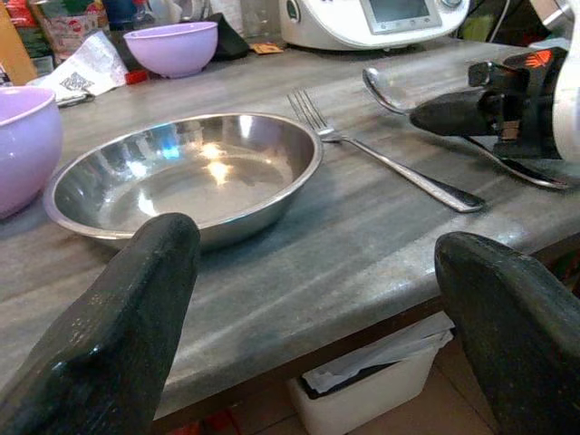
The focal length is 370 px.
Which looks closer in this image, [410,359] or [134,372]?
[134,372]

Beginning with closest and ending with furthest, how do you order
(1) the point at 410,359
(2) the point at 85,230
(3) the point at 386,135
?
1. (2) the point at 85,230
2. (3) the point at 386,135
3. (1) the point at 410,359

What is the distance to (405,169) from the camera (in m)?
0.242

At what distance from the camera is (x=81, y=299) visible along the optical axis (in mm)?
64

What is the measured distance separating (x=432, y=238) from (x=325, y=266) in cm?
5.9

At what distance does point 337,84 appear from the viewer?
17.34 inches

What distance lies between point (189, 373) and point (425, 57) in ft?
1.719

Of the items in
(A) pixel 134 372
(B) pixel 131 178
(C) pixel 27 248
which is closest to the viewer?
(A) pixel 134 372

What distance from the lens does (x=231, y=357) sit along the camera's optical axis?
14.5 cm

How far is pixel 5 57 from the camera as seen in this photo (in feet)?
1.520

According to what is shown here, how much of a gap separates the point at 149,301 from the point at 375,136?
0.265m

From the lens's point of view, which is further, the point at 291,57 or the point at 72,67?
the point at 291,57

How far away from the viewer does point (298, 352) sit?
0.153 m

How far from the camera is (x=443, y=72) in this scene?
1.484 ft

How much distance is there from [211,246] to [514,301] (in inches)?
5.53

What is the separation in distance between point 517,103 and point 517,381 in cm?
19.5

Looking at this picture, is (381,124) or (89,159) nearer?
(89,159)

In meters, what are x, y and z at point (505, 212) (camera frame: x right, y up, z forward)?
(0.117, 0.001, 0.203)

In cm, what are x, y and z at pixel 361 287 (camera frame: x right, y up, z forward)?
(3.0, -3.3, 16.6)

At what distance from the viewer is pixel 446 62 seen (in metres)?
0.485

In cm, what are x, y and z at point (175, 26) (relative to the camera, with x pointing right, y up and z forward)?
(-19.8, 31.3, 60.8)

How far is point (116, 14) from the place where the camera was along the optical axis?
1.942ft

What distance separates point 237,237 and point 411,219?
0.096 m
